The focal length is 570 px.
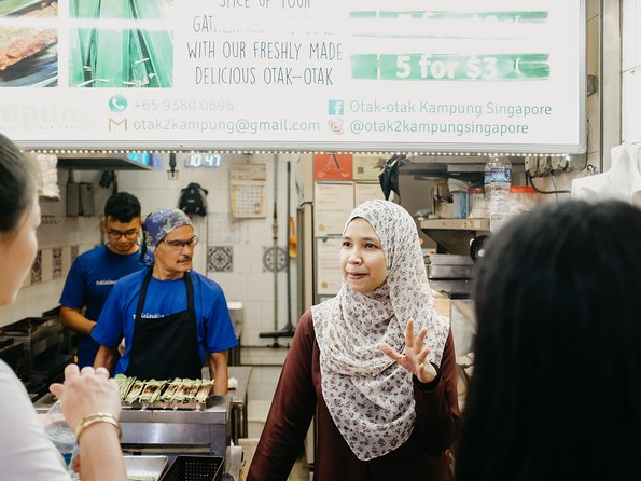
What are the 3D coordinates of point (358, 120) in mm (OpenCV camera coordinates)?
(115, -368, 1744)

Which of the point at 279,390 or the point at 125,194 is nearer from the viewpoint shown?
the point at 279,390

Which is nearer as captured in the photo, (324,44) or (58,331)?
(324,44)

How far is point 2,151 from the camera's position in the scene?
1017 mm

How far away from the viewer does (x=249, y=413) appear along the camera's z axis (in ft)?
19.3

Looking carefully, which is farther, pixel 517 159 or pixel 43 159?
pixel 43 159

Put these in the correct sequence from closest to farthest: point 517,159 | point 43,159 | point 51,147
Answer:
point 51,147, point 517,159, point 43,159

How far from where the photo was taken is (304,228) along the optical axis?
17.3ft

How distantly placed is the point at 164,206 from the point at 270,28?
490 centimetres

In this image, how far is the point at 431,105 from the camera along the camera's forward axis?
1762 mm

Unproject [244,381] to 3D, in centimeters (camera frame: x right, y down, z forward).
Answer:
(-65, 119, 479)

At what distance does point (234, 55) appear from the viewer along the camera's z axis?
5.59 ft

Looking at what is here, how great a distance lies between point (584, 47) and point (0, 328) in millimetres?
4092

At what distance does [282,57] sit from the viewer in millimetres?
1711

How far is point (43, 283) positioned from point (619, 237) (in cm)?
523

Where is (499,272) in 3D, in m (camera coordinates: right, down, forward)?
(0.24, 0.04, 0.78)

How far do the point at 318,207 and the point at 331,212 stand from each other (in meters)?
0.12

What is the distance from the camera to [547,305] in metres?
0.73

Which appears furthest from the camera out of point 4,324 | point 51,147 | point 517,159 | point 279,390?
point 4,324

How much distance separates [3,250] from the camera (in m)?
1.03

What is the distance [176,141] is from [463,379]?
195cm

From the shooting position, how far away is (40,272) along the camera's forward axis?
4.98m

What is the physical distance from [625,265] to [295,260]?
19.0 feet
